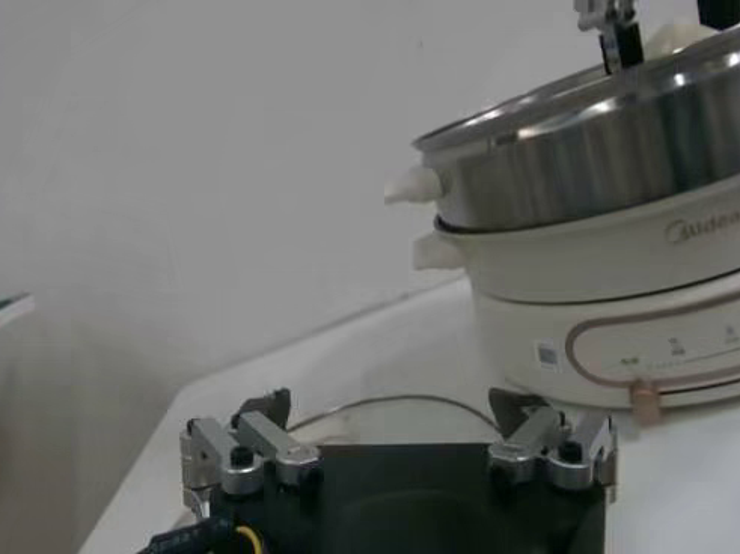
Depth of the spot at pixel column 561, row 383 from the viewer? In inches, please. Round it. ~14 in
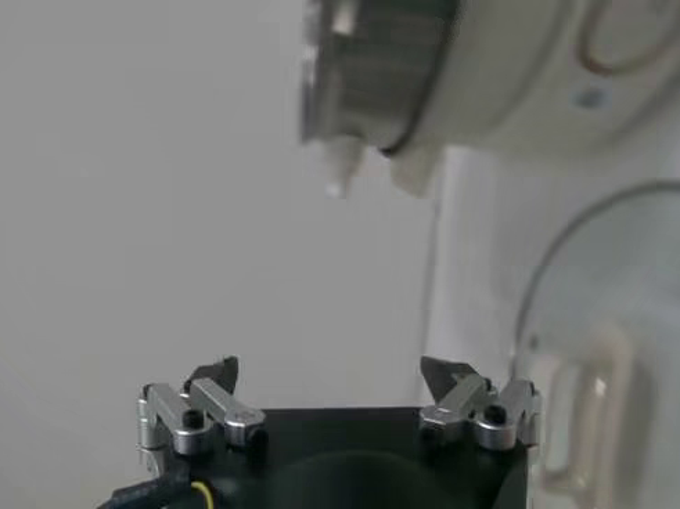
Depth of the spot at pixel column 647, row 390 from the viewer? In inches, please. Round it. ~11 in
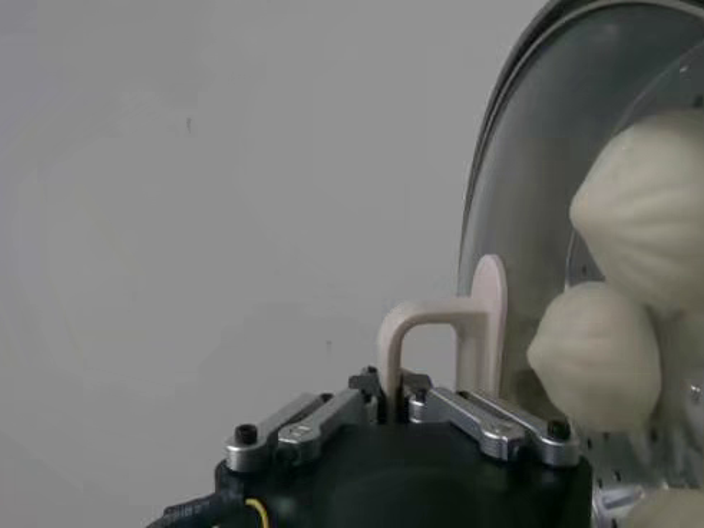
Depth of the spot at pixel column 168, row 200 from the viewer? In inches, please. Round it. ~19 in
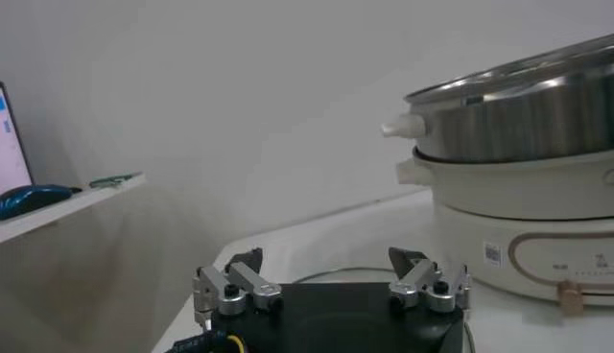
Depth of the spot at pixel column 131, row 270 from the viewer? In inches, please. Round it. ~31 in
